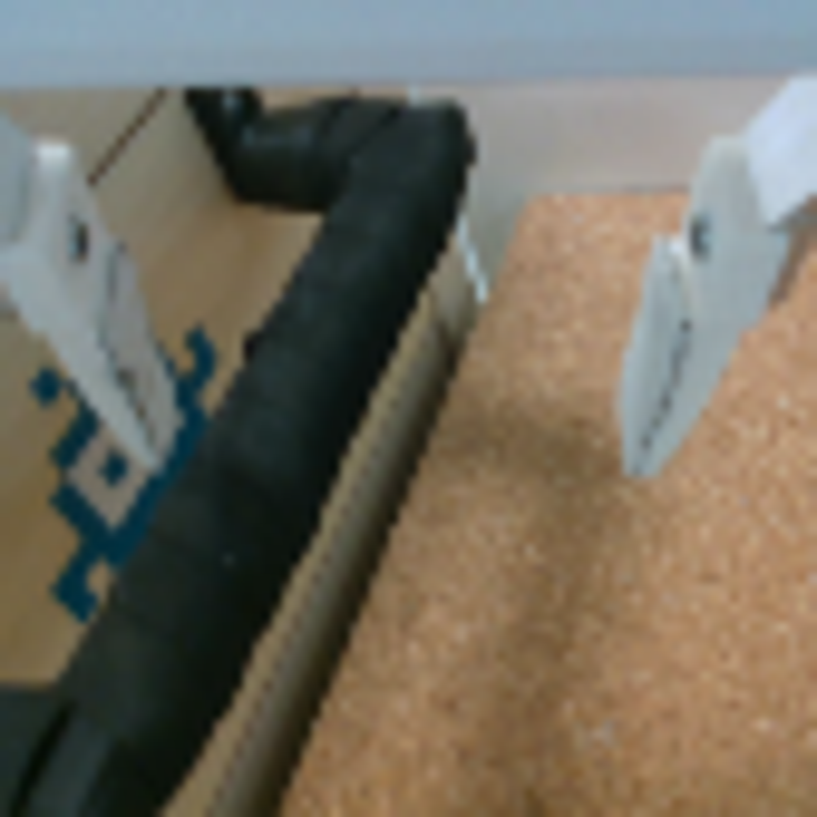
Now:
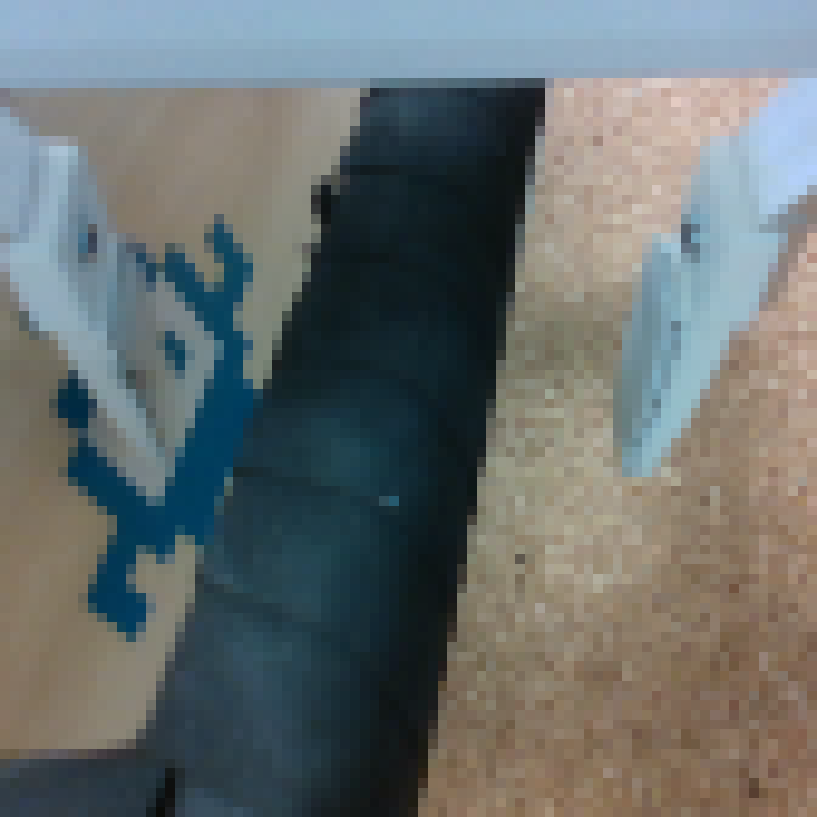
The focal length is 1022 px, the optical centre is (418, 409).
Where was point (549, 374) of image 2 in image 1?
[465, 462]
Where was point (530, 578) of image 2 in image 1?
[411, 622]
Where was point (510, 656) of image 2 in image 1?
[383, 682]
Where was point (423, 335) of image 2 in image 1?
[280, 459]
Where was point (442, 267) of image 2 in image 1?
[305, 414]
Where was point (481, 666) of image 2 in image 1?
[360, 686]
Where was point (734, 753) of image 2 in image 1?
[528, 779]
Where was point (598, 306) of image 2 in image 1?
[513, 410]
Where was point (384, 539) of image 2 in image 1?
[222, 586]
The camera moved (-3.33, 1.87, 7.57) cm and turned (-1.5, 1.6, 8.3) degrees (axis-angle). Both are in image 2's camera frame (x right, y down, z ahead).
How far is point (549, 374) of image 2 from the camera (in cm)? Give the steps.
Same point in image 1: (465, 462)
Lens distortion: small
Corrected for the turn = (465, 462) rotated by (1.5, -1.6, -8.3) degrees = (442, 430)
Parallax in x = 442 - 549 = -107 px
Pixels from centre = 442 - 418 = 24 px
Depth = (focal length * move right - pixels from centre * move ahead) / parallax = (1022 * (-3.33) - 24 * 7.57) / (-107) = (-3403.26 - 181.68) / (-107) = -3584.94 / (-107) = 33.5 cm
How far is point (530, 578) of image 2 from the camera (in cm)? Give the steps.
Same point in image 1: (411, 622)
Lens distortion: small
Corrected for the turn = (411, 622) rotated by (1.5, -1.6, -8.3) degrees = (411, 595)
Parallax in x = 411 - 530 = -119 px
Pixels from centre = 411 - 418 = -7 px
Depth = (focal length * move right - pixels from centre * move ahead) / parallax = (1022 * (-3.33) - (-7) * 7.57) / (-119) = (-3403.26 - (-52.99)) / (-119) = -3350.27 / (-119) = 28.2 cm
